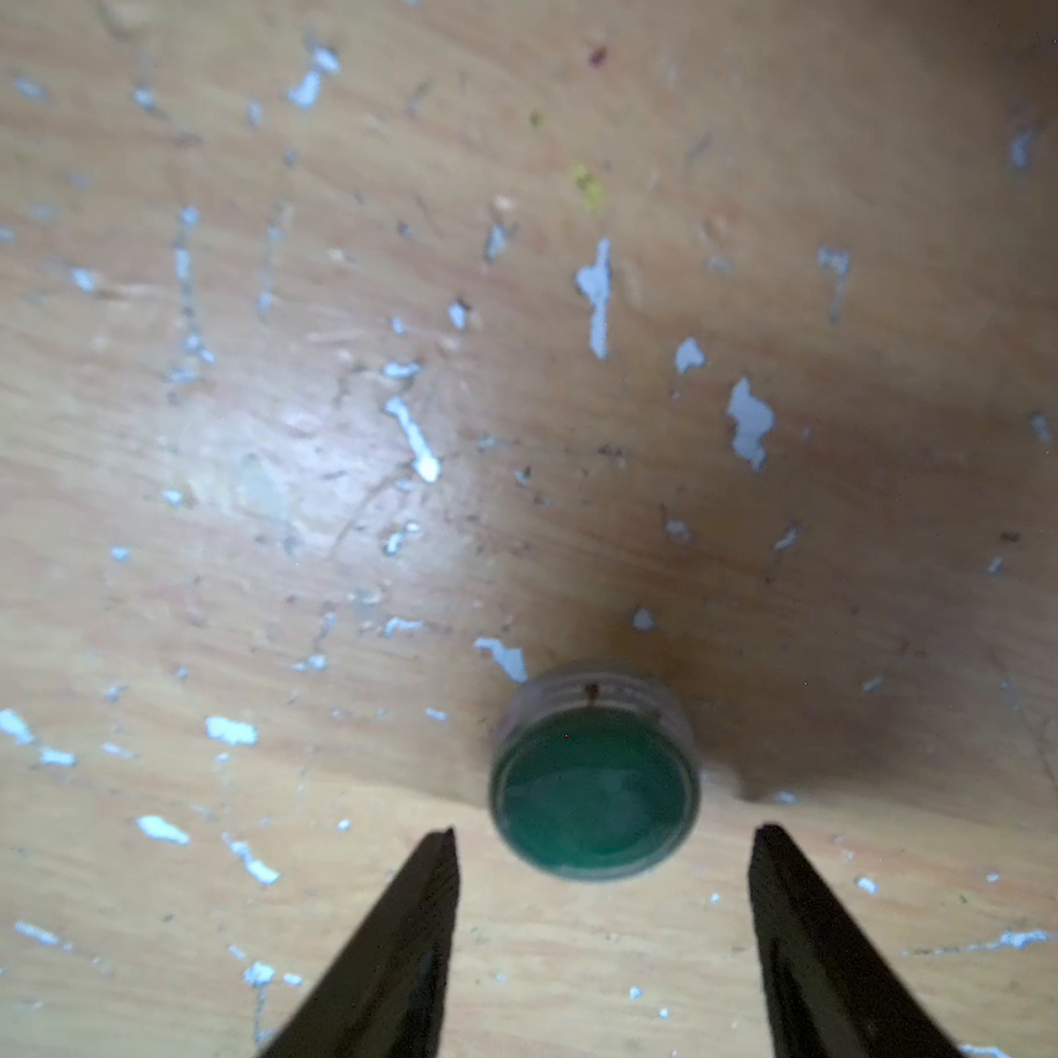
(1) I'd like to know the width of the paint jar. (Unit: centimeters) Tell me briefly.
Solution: Maybe 3.1cm.
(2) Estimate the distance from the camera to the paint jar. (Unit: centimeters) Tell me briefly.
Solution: Depth: 8.4cm.
